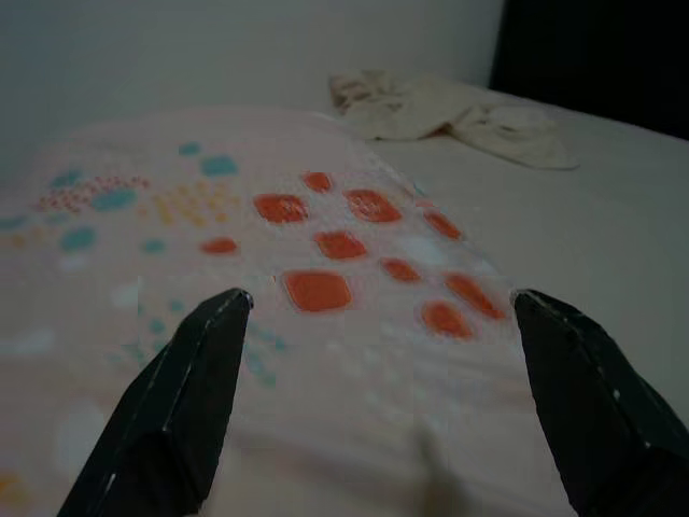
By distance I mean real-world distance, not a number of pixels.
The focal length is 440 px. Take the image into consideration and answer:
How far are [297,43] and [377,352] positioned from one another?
0.810 metres

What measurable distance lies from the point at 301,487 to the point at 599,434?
14.4 centimetres

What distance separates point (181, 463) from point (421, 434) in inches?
6.50

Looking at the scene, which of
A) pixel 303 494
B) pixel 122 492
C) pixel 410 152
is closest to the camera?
pixel 122 492

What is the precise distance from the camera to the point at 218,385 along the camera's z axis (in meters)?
0.087

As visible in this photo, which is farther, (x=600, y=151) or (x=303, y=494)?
(x=600, y=151)

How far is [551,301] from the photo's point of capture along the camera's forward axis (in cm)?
10.1

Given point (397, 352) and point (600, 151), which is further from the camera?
point (600, 151)

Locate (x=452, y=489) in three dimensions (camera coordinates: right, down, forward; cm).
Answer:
(4.7, 10.7, 20.1)

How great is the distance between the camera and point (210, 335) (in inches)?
3.30

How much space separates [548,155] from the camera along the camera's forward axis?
0.841 m

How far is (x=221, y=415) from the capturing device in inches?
3.48

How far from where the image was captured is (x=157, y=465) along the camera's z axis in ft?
0.225

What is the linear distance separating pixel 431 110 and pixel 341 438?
819 mm

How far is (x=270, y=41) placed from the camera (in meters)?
0.862

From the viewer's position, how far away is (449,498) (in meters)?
0.198

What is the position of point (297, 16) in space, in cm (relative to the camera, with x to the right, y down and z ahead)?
(-10.3, -47.1, 86.3)

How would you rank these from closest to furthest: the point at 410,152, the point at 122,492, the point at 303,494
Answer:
the point at 122,492
the point at 303,494
the point at 410,152

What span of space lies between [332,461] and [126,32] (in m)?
0.916

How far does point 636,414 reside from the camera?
6.9 cm

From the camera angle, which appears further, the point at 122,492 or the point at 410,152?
the point at 410,152

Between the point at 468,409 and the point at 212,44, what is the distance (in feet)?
2.796

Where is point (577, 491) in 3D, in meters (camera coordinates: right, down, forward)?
(0.042, 0.044, 0.081)
